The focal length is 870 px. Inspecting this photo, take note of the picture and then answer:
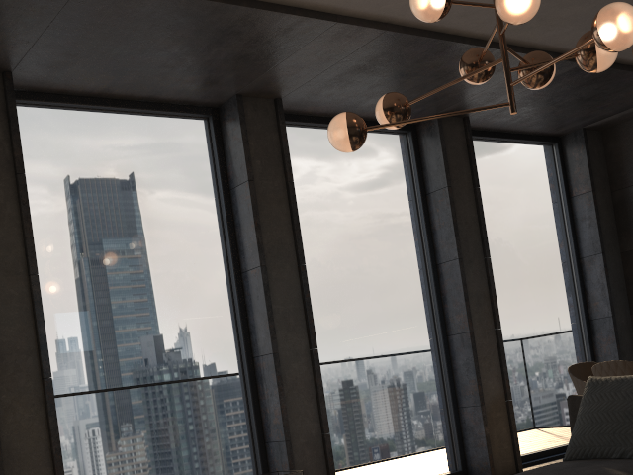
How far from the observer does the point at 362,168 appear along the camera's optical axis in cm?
713

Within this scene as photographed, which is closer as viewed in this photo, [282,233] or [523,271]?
[282,233]

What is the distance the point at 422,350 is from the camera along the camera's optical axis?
7.08 metres

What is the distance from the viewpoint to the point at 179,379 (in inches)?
227

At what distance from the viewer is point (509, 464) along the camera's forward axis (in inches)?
276

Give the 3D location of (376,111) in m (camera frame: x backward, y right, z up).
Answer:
(-4.71, 0.31, 0.65)

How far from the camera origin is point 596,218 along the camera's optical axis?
832 cm

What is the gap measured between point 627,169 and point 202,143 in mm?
4329

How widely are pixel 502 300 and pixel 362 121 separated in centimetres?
397

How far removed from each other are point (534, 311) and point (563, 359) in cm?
56

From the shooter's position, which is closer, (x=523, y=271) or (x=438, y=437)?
(x=438, y=437)

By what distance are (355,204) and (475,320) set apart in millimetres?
1365

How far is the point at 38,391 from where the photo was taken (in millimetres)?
4929

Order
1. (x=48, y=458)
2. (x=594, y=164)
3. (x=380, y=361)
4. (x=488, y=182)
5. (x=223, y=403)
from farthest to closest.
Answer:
(x=594, y=164), (x=488, y=182), (x=380, y=361), (x=223, y=403), (x=48, y=458)

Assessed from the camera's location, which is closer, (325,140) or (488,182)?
(325,140)

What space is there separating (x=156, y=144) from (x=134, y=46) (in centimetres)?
101

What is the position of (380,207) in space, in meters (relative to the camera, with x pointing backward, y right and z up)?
(-7.15, 0.52, 0.24)

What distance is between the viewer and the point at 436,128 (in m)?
7.33

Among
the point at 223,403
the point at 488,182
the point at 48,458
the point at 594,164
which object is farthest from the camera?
the point at 594,164

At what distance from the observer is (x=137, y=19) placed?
4.86m

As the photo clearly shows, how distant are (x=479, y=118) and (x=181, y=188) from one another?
113 inches

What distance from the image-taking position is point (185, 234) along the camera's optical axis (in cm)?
604

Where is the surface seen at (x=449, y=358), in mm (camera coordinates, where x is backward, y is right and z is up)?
(-7183, 1105, -1002)
